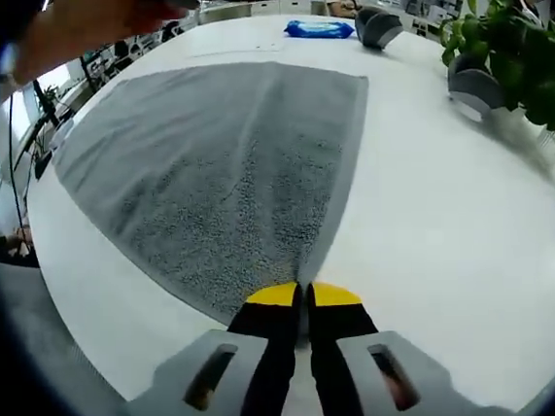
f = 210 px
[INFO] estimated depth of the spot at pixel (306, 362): 3.9 in.
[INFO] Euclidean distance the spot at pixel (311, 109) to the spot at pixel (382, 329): 8.7 in.
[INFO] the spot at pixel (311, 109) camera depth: 8.3 in.
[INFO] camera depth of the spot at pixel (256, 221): 5.9 in.
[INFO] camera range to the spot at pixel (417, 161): 6.4 in.
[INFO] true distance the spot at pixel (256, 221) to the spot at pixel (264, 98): 6.5 in.
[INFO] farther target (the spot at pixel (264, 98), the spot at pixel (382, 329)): The spot at pixel (264, 98).
